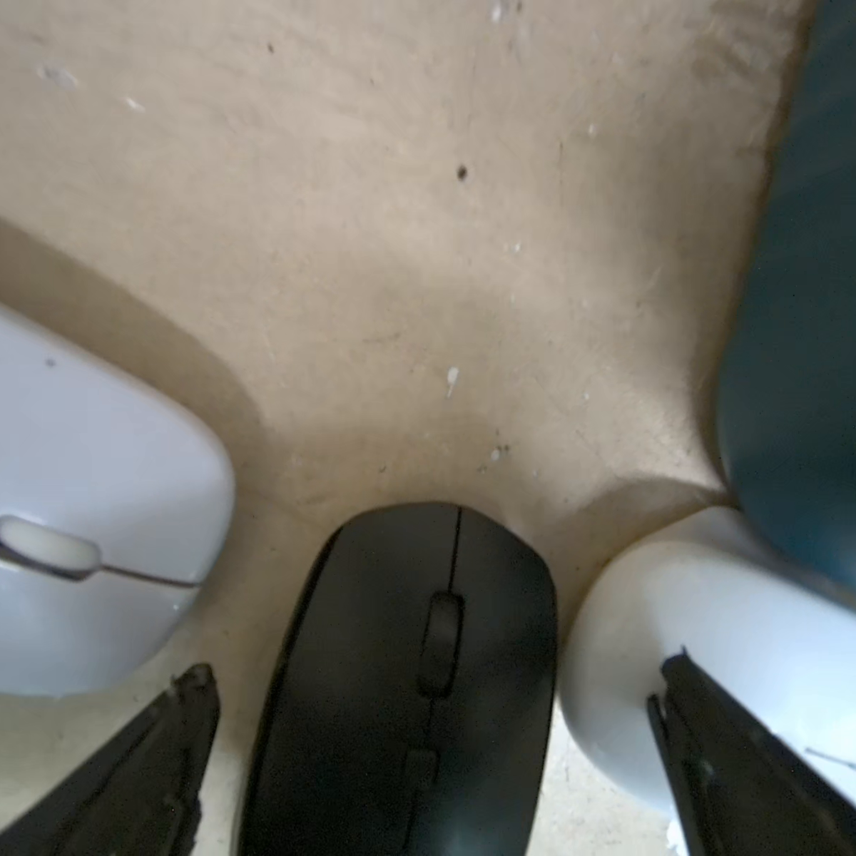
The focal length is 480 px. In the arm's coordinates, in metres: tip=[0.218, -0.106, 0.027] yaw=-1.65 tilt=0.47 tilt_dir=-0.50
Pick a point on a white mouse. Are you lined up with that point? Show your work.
White mouse: pixel (831, 679)
Where the gripper would land: (432, 642)
Gap right in the picture ~ 0.080 m
Gap up in the picture ~ -0.002 m
Picture right, in the arm's axes = (cos(yaw), sin(yaw)) = (cos(-1.65), sin(-1.65)) = (-0.079, -0.997)
Picture up, in the arm's axes = (-sin(yaw), cos(yaw)) = (0.997, -0.079)
Move = gap right * picture right + gap up * picture up = 0.080 * (-0.079, -0.997) + (-0.002) * (0.997, -0.079) = (-0.008, -0.080) m
Goal = tip + move = (0.218, -0.106) + (-0.008, -0.080) = (0.210, -0.186) m
Length of the move = sqrt((-0.008)**2 + (-0.080)**2) = 0.080 m
Lined up (within 0.02 m)? 0.080 >= 0.02, so no
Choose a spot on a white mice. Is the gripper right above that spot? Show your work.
White mice: pixel (3, 501)
Where the gripper would land: (432, 642)
Gap right in the picture ~ -0.073 m
Gap up in the picture ~ 0.039 m
Picture right, in the arm's axes = (cos(yaw), sin(yaw)) = (cos(-1.65), sin(-1.65)) = (-0.079, -0.997)
Picture up, in the arm's axes = (-sin(yaw), cos(yaw)) = (0.997, -0.079)
Move = gap right * picture right + gap up * picture up = -0.073 * (-0.079, -0.997) + 0.039 * (0.997, -0.079) = (0.045, 0.070) m
Goal = tip + move = (0.218, -0.106) + (0.045, 0.070) = (0.263, -0.036) m
Length of the move = sqrt(0.045**2 + 0.070**2) = 0.083 m
Lined up (within 0.02 m)? 0.083 >= 0.02, so no
